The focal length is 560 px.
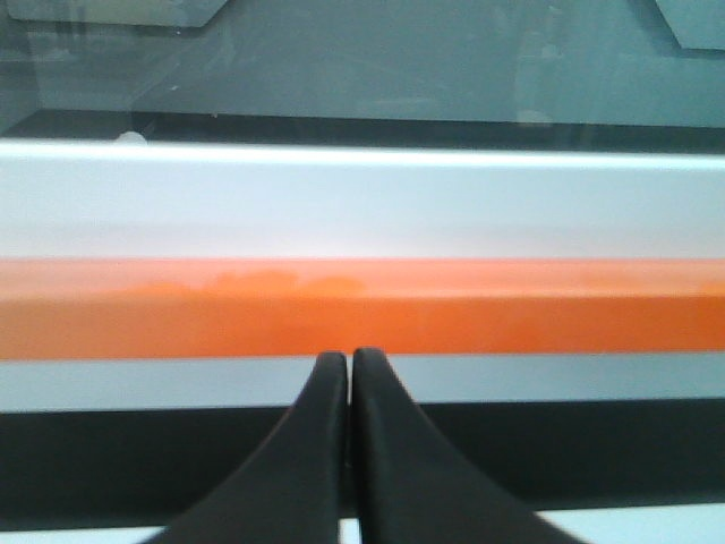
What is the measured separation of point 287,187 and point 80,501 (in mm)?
141

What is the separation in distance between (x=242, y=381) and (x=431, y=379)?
0.218 feet

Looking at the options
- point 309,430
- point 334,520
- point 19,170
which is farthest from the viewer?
point 19,170

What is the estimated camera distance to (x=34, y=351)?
16.5 centimetres

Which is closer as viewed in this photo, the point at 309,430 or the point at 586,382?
the point at 309,430

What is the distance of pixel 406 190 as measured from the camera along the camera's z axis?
0.578 feet

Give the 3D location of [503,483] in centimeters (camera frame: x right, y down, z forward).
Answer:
(6.5, 10.0, 23.8)

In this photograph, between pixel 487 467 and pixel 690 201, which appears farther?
pixel 487 467

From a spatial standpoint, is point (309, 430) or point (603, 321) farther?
point (603, 321)

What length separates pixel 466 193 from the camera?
178mm

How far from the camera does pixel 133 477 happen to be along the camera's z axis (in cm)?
20.3

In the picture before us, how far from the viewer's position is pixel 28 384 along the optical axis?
18.5 cm

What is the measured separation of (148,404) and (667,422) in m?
0.194

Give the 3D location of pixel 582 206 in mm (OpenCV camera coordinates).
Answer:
(76, -13, 184)

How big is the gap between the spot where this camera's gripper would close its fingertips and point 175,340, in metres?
0.070

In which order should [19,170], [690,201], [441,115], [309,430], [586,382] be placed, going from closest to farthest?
[309,430] → [19,170] → [690,201] → [586,382] → [441,115]

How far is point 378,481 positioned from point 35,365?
0.498 ft

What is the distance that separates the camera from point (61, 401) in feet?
0.623

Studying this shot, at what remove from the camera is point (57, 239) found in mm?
175

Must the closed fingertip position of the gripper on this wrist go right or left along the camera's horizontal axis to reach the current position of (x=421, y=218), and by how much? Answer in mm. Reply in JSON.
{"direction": "right", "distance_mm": 23}

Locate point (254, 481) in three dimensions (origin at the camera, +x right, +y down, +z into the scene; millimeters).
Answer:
(-12, 29, 71)

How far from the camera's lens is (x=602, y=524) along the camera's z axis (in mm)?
242

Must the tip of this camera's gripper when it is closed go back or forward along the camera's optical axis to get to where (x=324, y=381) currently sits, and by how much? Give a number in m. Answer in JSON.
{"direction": "back", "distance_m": 0.021}

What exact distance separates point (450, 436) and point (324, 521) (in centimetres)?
17.3

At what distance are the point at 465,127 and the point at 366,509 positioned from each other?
0.847 m

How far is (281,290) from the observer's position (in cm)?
16.9

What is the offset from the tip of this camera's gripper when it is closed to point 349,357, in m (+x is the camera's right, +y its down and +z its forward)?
(0.000, 0.002, 0.043)
